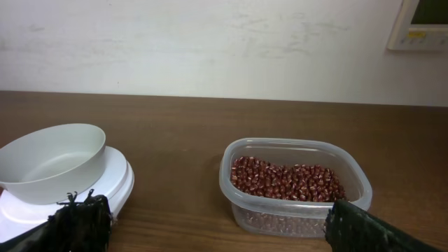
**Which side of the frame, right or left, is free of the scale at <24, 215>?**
Right.

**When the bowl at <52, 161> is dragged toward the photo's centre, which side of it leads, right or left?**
Right.

